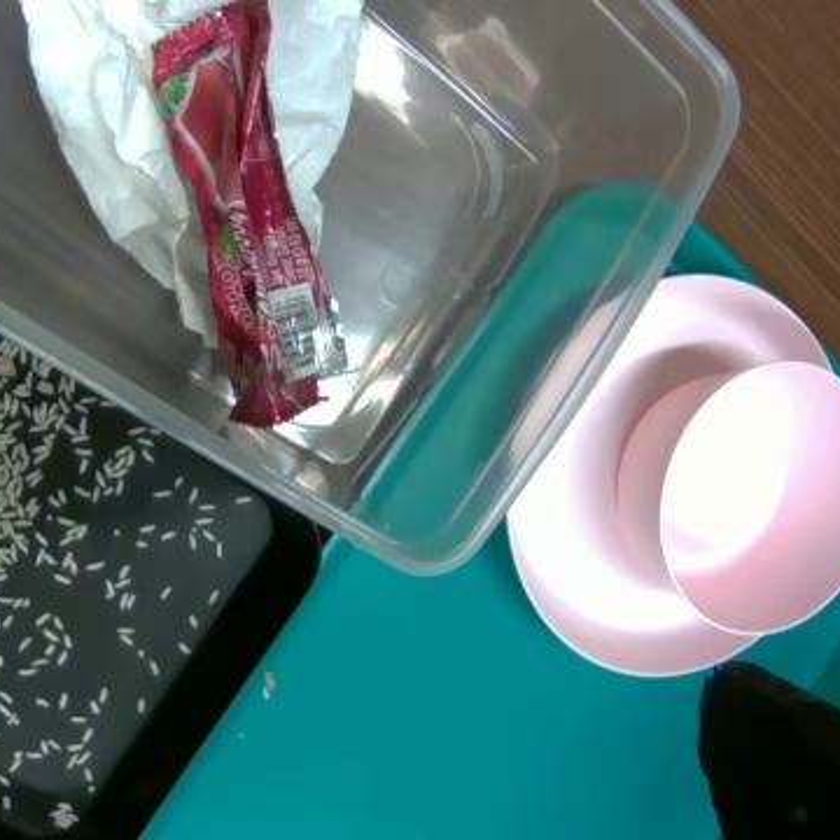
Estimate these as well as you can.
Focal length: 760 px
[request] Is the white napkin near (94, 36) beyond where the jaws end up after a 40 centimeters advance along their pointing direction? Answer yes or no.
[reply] no
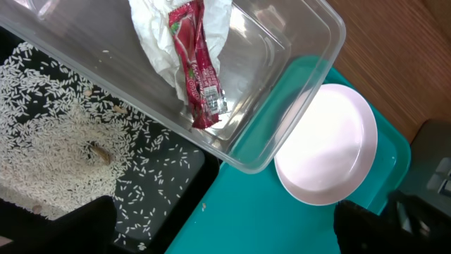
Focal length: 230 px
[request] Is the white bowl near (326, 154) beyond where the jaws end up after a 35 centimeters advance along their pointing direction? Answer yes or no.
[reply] no
